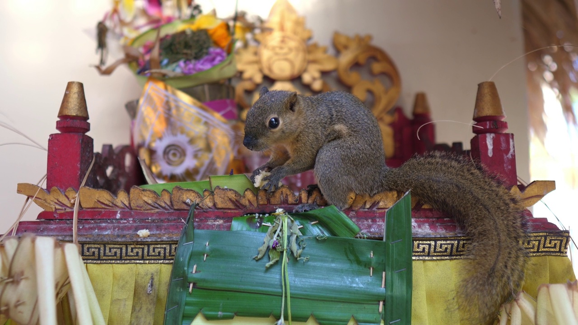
Estimate the distance from the camera to the green banana leaf @ x=309, y=278. Report lengths in centimeters. Leave out the unit.
Answer: 47.8
What depth does the camera see the gold patterned trim @ x=420, y=248 at in centimeters? Leave out the unit.
Answer: 52.1
Distance of the carved floral motif @ x=224, y=197 from the lens in centimeters? Leave out the unit.
Answer: 53.8
Tell which is farther away: the point at x=41, y=193 or the point at x=11, y=256.
Answer: point at x=41, y=193
